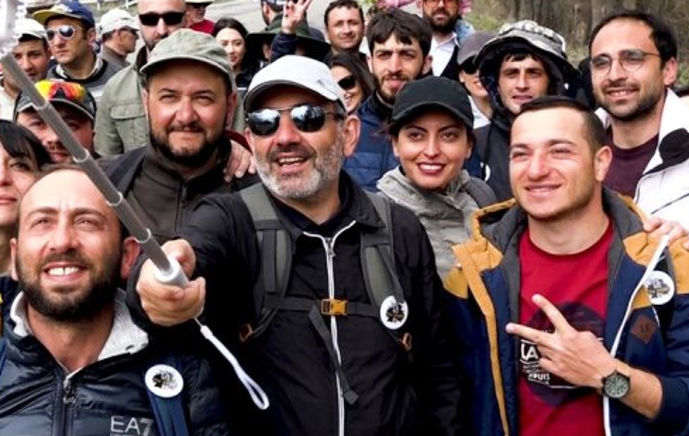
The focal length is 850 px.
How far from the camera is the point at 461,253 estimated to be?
8.03 ft

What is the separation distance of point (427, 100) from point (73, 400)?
1.54 metres

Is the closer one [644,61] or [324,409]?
[324,409]

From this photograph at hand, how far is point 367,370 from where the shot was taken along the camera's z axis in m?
2.22

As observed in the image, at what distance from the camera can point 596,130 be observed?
249 cm

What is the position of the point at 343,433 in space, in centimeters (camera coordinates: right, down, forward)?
(-1, 54, 218)

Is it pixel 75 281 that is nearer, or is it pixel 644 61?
pixel 75 281

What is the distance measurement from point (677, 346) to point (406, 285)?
74cm

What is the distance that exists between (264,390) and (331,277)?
0.34 meters

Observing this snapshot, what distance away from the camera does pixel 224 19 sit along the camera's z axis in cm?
663

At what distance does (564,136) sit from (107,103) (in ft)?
8.45

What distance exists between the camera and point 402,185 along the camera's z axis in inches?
118

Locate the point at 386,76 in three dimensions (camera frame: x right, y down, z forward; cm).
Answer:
(20, -68, 411)

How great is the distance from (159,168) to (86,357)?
79cm

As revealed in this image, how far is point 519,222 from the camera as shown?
98.7 inches

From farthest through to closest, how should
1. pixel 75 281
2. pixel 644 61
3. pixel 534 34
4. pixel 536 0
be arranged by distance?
pixel 536 0 → pixel 534 34 → pixel 644 61 → pixel 75 281

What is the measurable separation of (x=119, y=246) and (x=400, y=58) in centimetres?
225

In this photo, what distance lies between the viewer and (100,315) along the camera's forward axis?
2.18 metres

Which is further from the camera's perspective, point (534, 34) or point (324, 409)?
point (534, 34)

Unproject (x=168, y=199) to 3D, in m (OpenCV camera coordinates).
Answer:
(-0.58, -0.06, 2.76)

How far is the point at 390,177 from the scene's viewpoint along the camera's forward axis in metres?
3.06

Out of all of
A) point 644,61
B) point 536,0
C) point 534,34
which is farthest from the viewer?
point 536,0

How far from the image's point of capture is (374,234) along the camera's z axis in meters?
2.29
